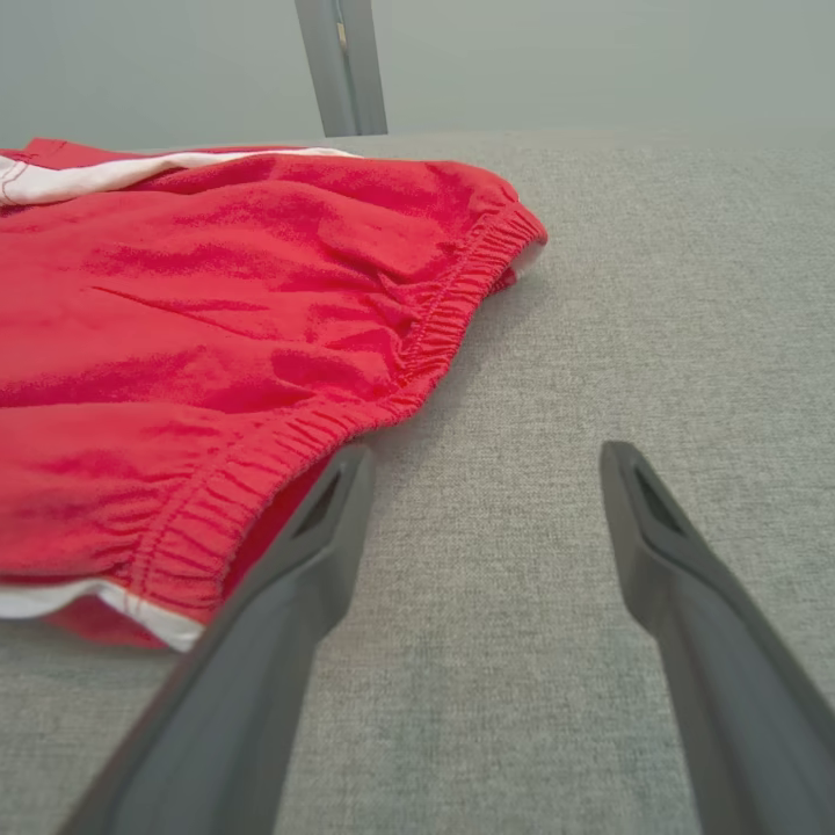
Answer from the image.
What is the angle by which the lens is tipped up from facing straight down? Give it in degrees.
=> 41
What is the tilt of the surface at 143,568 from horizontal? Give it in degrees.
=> 33
